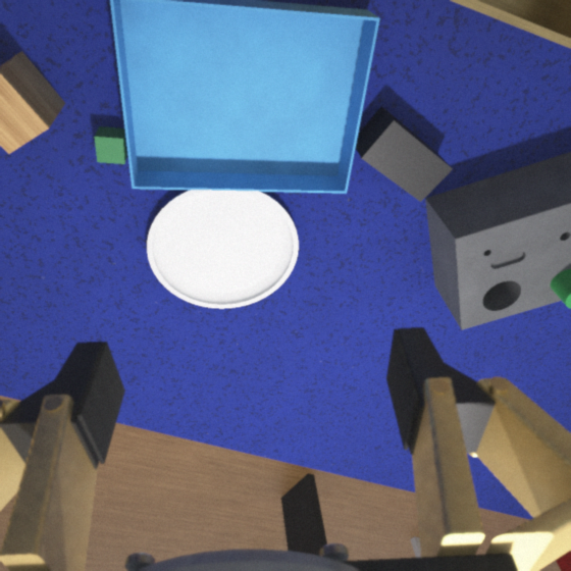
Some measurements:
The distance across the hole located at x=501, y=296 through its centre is 37 millimeters.
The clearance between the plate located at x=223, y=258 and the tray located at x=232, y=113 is 4 millimeters.
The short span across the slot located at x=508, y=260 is 13 millimeters.
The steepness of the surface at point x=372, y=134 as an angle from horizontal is 90°.
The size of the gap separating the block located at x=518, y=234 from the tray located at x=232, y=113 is 91 millimeters.
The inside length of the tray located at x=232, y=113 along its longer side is 173 millimeters.
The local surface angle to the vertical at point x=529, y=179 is 0°.
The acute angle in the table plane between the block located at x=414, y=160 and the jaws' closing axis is 39°.
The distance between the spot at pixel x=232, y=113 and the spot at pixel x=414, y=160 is 153 millimeters.
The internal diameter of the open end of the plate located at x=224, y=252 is 132 millimeters.
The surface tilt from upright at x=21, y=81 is 0°.
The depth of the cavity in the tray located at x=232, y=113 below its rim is 29 millimeters.
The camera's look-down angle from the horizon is 50°.
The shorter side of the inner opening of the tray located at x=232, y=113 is 129 millimeters.
